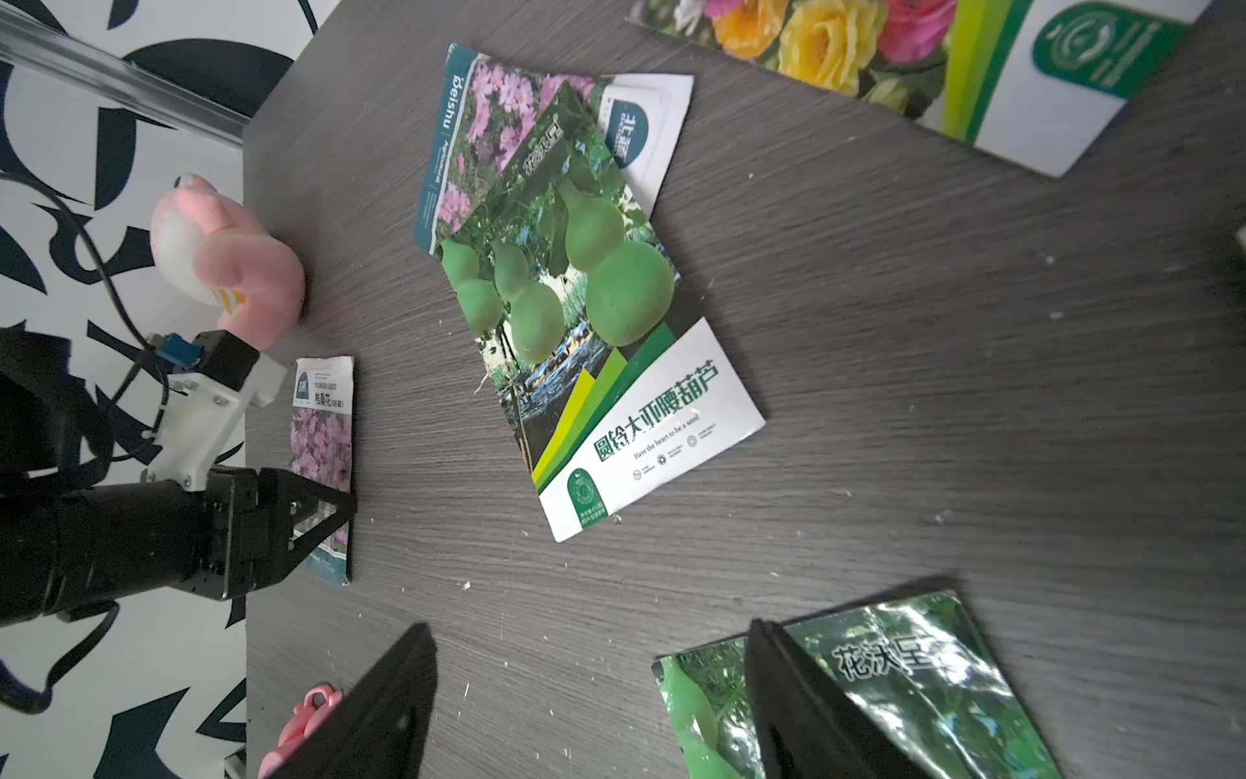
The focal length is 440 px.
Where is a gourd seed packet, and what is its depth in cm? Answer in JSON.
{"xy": [625, 401], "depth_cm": 19.2}
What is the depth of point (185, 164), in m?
0.525
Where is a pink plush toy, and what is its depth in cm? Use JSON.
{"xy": [218, 255], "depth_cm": 34.2}
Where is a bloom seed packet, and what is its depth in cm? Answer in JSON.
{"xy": [1014, 76], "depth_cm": 11.8}
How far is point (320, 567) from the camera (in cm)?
38.1
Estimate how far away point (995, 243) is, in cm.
12.2
